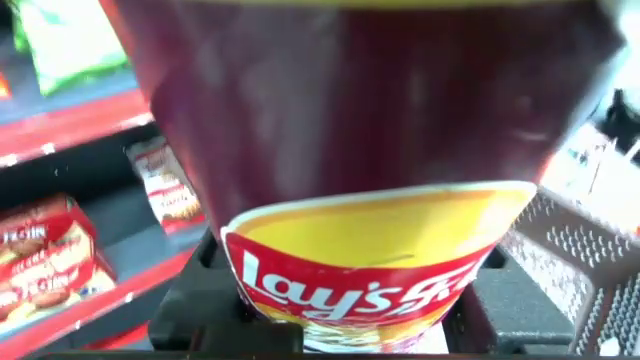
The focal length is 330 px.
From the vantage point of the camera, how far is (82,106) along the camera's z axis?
0.420m

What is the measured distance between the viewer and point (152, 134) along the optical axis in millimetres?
768

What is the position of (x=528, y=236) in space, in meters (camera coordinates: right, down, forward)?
(0.336, 0.092, 0.521)

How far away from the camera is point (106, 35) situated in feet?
1.408

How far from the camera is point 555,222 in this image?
0.484 meters

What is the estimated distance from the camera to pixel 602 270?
0.462 metres

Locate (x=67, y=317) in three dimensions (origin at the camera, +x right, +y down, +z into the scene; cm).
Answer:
(-48.8, 26.9, 63.2)

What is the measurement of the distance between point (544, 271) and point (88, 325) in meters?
0.868

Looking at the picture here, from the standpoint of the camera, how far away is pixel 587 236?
46.2 centimetres

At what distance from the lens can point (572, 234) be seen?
1.554ft

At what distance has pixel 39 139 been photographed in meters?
0.412

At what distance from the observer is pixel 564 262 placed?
1.623ft

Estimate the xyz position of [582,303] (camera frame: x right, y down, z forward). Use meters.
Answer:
(0.377, 0.178, 0.464)
